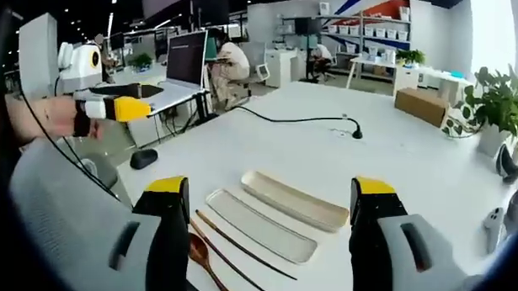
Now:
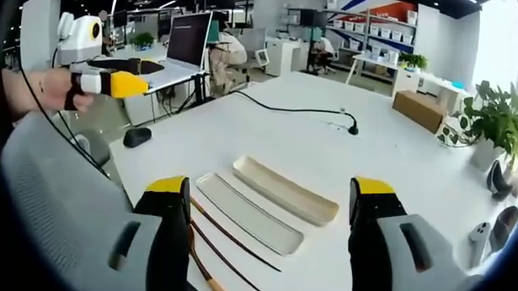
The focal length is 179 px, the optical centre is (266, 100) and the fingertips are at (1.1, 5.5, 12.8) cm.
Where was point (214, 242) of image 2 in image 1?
[229, 257]
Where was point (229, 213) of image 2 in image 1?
[241, 227]
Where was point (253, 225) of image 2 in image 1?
[266, 237]
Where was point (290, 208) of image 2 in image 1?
[301, 218]
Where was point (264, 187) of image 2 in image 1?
[274, 199]
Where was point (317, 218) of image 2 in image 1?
[328, 224]
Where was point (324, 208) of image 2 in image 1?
[335, 214]
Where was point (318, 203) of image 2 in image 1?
[329, 210]
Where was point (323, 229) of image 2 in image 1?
[334, 235]
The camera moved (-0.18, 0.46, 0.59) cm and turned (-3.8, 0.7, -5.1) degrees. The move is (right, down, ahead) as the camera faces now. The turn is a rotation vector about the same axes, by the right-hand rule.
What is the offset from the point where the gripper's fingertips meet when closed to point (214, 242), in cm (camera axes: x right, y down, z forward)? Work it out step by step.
In image 1: (229, 257)
Lens distortion: too large to triangulate
Depth ≈ 21.3 cm
Right of the camera ≈ -8.5 cm
Down from the camera ≈ 23.4 cm
From the fingertips = (right, down, depth) − fingertips = (-8.5, 23.4, 21.3) − (1.1, 5.5, 12.8) = (-9.6, 17.9, 8.5) cm
Would the fingertips close on that exact spot? no
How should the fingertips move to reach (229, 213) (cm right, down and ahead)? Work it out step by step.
In image 1: (241, 227)
Lens distortion: too large to triangulate
Depth ≈ 27.5 cm
Right of the camera ≈ -6.8 cm
Down from the camera ≈ 20.8 cm
From the fingertips = (right, down, depth) − fingertips = (-6.8, 20.8, 27.5) − (1.1, 5.5, 12.8) = (-7.9, 15.3, 14.7) cm
Would the fingertips close on that exact spot? no
